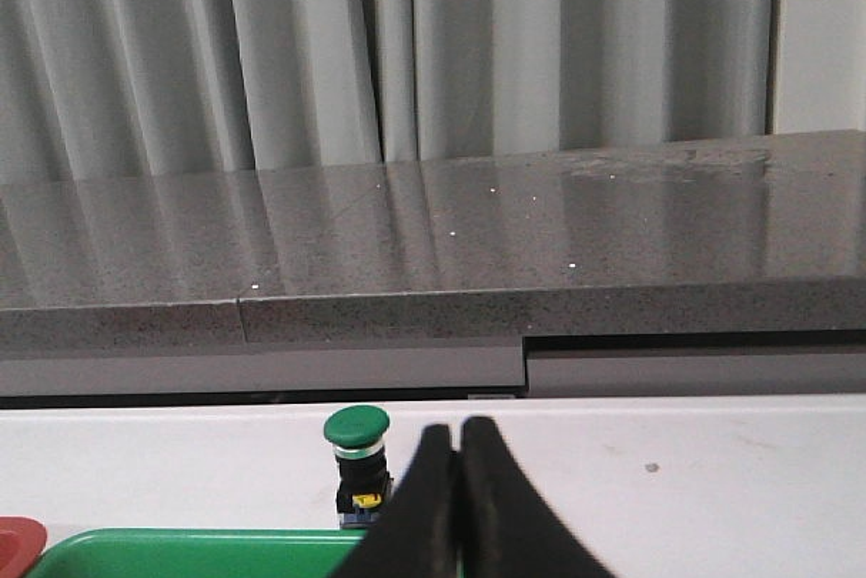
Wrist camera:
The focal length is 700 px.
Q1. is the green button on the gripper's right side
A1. no

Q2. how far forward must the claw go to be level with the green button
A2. 25.0 centimeters

